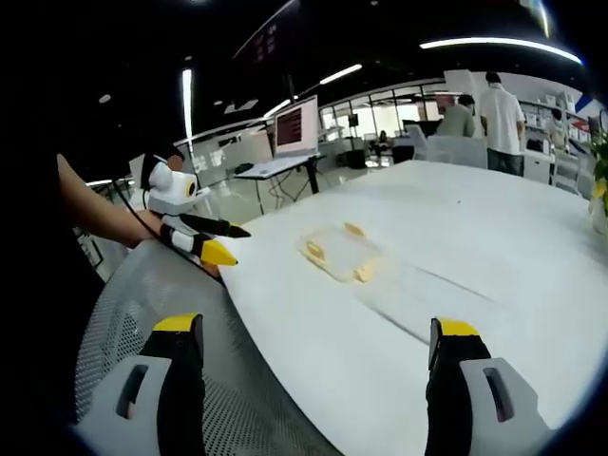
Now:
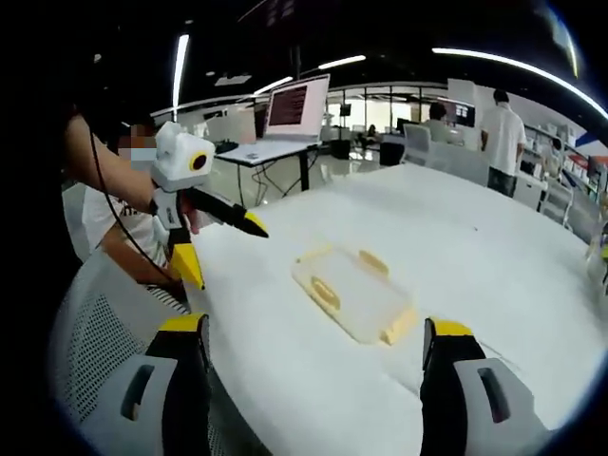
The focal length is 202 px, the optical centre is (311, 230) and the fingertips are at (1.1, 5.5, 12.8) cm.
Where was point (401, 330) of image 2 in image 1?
[373, 271]
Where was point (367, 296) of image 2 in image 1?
[348, 252]
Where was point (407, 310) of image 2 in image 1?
[378, 257]
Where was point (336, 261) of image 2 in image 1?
[328, 234]
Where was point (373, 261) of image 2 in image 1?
[354, 229]
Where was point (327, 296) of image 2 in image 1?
[315, 252]
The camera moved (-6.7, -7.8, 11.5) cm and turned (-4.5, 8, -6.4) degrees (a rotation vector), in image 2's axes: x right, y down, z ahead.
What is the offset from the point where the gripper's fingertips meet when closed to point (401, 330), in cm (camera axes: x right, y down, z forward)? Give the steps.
Same point in image 1: (373, 271)
Lens distortion: too large to triangulate
Depth by eye ≈ 21.2 cm
Right of the camera ≈ 11.3 cm
Down from the camera ≈ 12.5 cm
From the fingertips = (right, down, depth) - fingertips = (11.3, 12.5, 21.2) - (1.1, 5.5, 12.8) = (10.2, 7.0, 8.4) cm
Between the fingers? no
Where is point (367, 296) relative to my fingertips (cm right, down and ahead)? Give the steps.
Same point in image 1: (348, 252)
Lens distortion: too large to triangulate
Depth by eye ≈ 27.0 cm
Right of the camera ≈ 8.0 cm
Down from the camera ≈ 9.4 cm
From the fingertips = (right, down, depth) - fingertips = (8.0, 9.4, 27.0) - (1.1, 5.5, 12.8) = (6.9, 3.9, 14.2) cm
Between the fingers? no
